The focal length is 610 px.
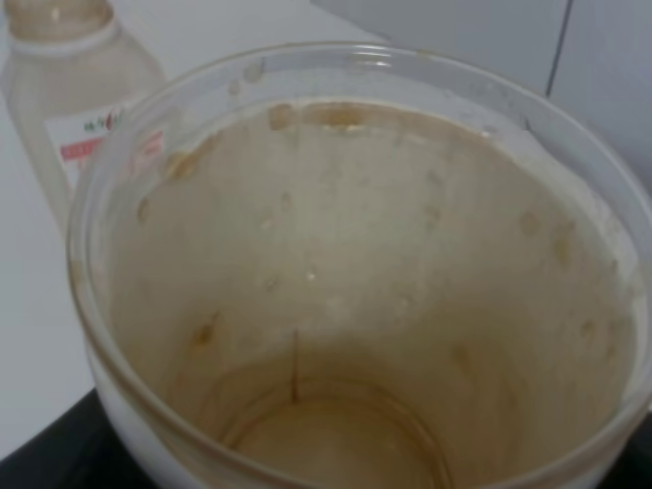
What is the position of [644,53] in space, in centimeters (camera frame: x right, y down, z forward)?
(19.2, -11.6, 37.0)

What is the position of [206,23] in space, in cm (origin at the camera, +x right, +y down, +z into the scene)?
(-10.2, -19.5, 53.9)

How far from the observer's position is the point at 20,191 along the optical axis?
0.37 meters

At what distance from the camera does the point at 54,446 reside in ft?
0.29

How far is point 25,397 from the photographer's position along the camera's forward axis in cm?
26.8

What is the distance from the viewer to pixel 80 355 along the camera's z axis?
0.29 m

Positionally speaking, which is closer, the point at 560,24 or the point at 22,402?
the point at 22,402

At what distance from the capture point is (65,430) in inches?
3.59

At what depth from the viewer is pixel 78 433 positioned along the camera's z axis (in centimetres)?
9.4

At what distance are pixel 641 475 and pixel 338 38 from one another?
0.48 m

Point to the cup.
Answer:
(346, 275)

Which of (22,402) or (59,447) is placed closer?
(59,447)

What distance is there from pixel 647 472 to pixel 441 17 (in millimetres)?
463

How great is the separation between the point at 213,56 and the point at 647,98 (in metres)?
0.32

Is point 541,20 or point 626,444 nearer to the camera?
point 626,444

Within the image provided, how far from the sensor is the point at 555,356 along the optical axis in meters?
0.13

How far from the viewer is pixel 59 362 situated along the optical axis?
0.28 m

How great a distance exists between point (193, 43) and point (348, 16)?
145mm
